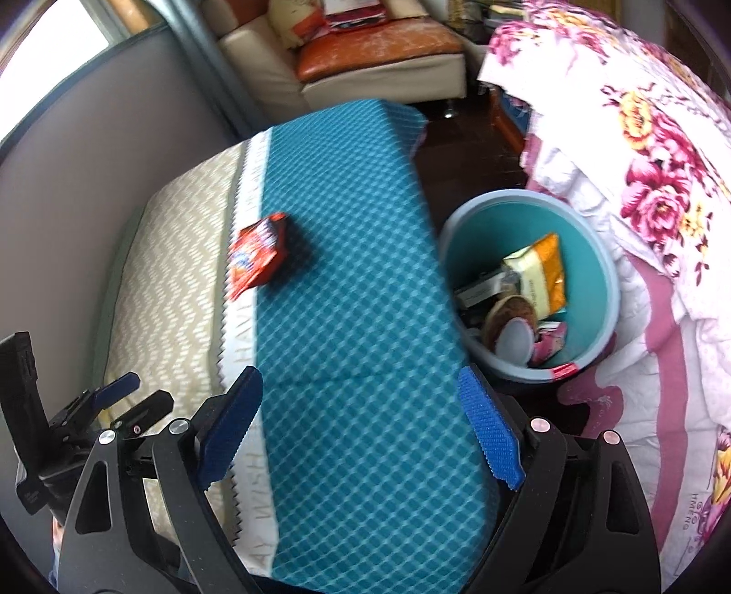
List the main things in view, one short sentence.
There's a blue textured cover with a red packet on it, a teal bin with items inside, a floral bedspread, a seat with cushions and two black gripper arms with blue pads.

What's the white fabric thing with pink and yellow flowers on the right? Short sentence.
It's a floral bed cover.

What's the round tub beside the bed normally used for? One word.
Trash

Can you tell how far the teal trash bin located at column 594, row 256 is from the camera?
Approximately 26.3 cm.

